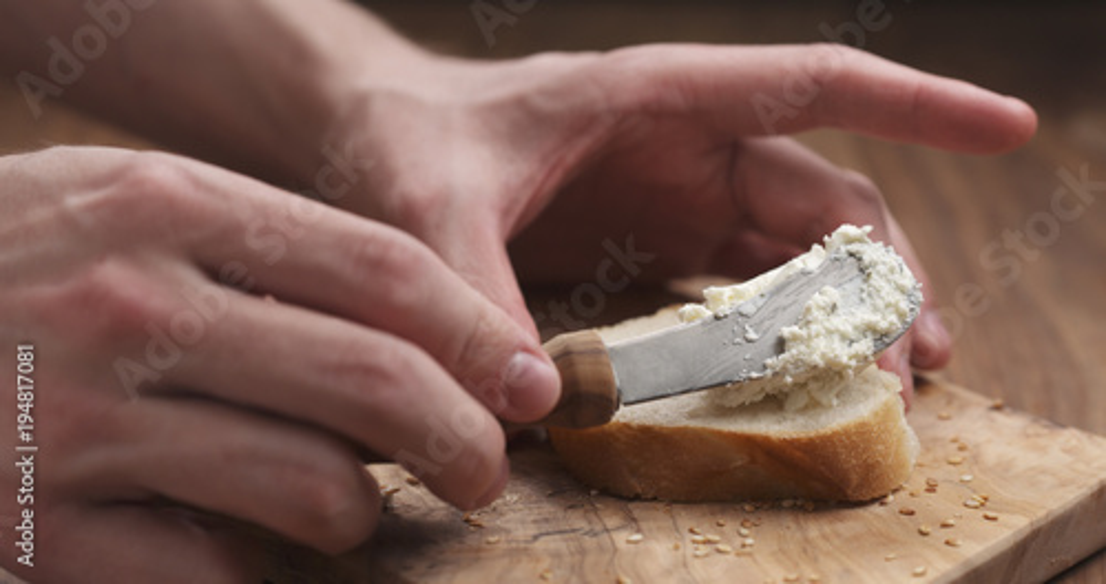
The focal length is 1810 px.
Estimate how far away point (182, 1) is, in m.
0.51
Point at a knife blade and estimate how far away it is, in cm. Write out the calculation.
Location: (693, 350)
Opposite edges: (543, 421), (914, 297)
Span in the image = √((914 - 543)² + (421 - 297)²) = 391 px
Physical span ≈ 8.3 cm
Distance = focal length × physical span / span in the image = 1810 × 8.3 / 391 = 38.4 cm
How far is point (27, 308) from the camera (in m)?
0.34
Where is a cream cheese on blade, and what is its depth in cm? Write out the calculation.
Location: (819, 324)
Opposite edges: (706, 397), (908, 268)
Span in the image = √((908 - 706)² + (397 - 268)²) = 240 px
Physical span ≈ 5.1 cm
Distance = focal length × physical span / span in the image = 1810 × 5.1 / 240 = 38.5 cm
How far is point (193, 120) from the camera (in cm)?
52.9
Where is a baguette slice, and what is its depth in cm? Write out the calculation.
Location: (744, 445)
Opposite edges: (549, 436), (916, 445)
Span in the image = √((916 - 549)² + (445 - 436)²) = 367 px
Physical span ≈ 8.0 cm
Distance = focal length × physical span / span in the image = 1810 × 8.0 / 367 = 39.5 cm
